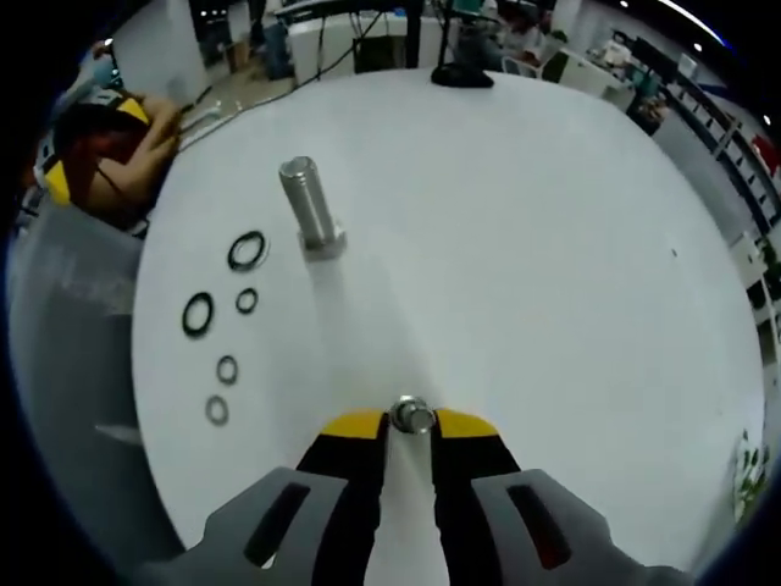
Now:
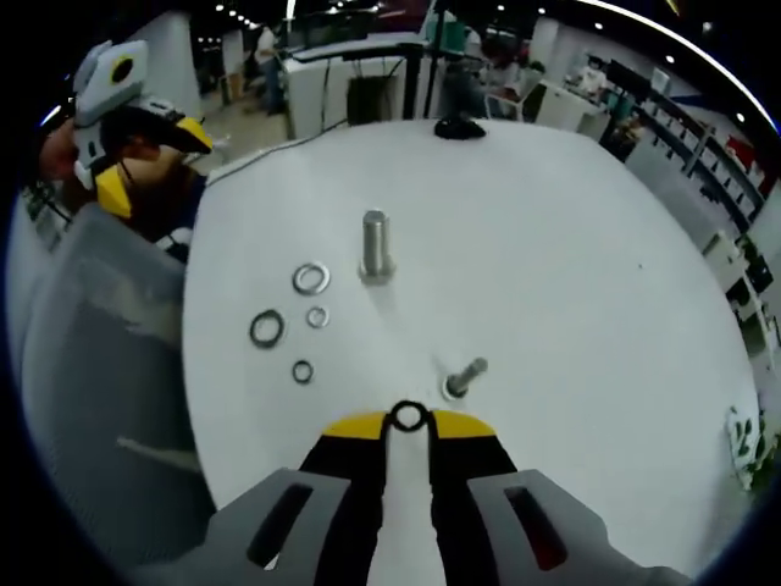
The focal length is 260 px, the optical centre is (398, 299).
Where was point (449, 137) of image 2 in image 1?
[448, 84]
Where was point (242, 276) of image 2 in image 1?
[185, 251]
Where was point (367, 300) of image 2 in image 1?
[307, 279]
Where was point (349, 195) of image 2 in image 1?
[313, 148]
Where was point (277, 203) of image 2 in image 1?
[235, 164]
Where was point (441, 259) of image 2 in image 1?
[413, 223]
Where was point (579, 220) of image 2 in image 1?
[602, 187]
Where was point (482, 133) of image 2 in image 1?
[489, 84]
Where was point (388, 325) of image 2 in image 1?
[328, 313]
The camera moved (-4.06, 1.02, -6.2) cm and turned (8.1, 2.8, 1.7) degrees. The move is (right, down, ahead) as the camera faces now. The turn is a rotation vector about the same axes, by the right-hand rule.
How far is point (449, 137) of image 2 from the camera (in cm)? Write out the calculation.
Same point in image 1: (448, 84)
Lens distortion: too large to triangulate
Depth by eye ≈ 40.0 cm
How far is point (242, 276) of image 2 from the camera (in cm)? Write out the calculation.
Same point in image 1: (185, 251)
Lens distortion: too large to triangulate
Depth by eye ≈ 22.7 cm
